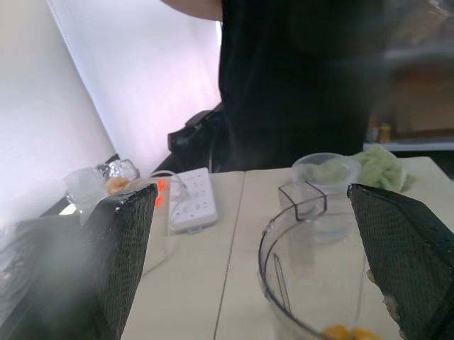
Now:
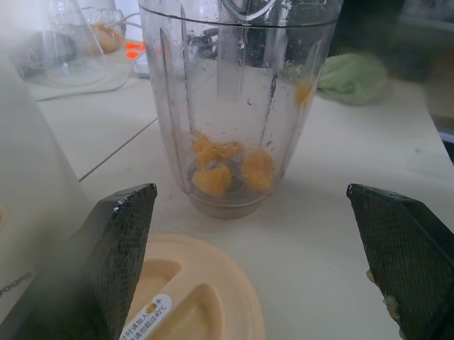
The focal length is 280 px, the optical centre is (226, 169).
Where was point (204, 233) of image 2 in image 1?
out of view
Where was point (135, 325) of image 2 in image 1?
out of view
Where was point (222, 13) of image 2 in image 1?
out of view
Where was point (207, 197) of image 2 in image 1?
out of view
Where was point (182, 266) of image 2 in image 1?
out of view
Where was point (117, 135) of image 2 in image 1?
[202, 329]
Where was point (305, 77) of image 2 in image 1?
hidden
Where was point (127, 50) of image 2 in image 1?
hidden
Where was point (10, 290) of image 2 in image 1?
out of view
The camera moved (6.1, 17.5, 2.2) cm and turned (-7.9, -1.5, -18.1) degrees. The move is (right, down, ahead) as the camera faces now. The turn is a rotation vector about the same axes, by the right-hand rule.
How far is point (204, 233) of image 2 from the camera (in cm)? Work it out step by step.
In image 1: out of view, so can't triangulate
Estimated depth ≈ 23.2 cm
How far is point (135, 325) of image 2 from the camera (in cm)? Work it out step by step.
In image 1: out of view, so can't triangulate
Estimated depth ≈ 14.1 cm
